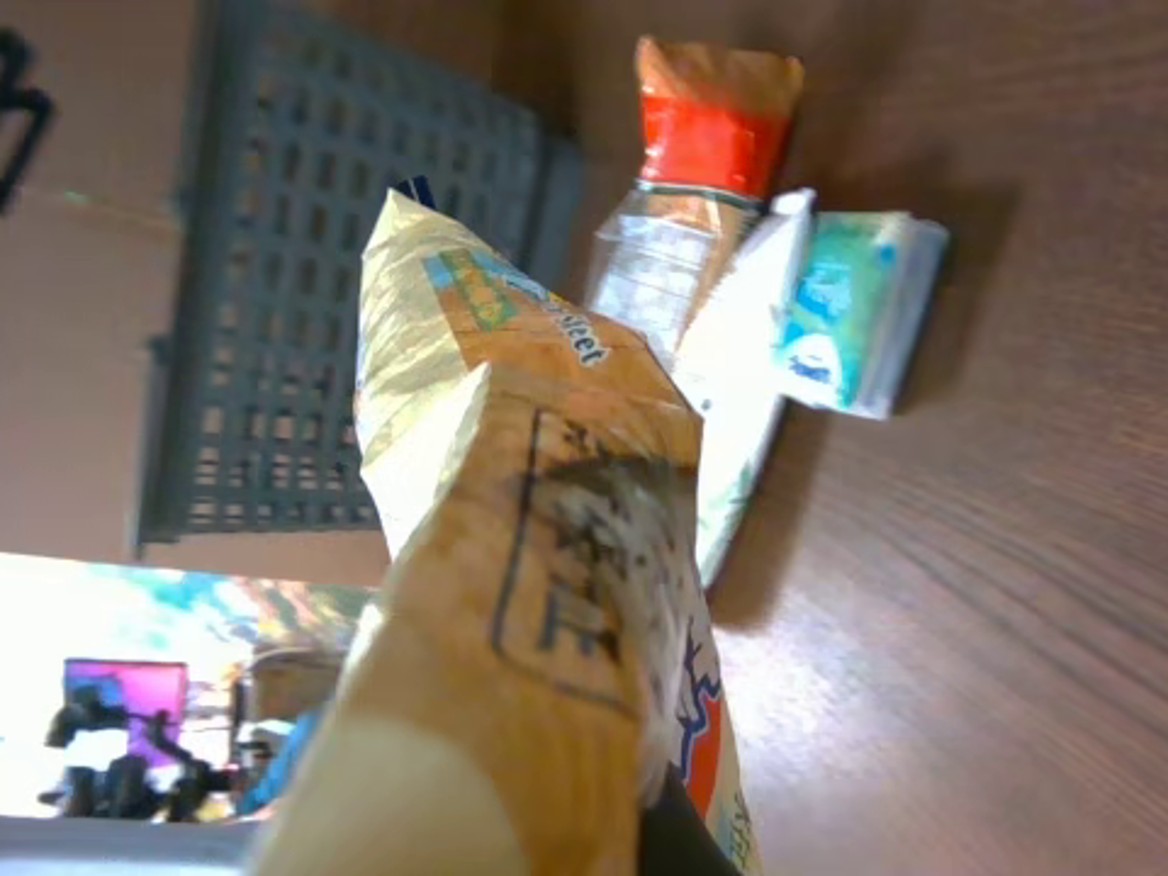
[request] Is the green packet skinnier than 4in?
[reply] Yes.
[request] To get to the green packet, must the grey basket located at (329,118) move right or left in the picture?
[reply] right
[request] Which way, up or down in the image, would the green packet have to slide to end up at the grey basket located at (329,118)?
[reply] up
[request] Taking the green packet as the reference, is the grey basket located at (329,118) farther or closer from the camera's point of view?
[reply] farther
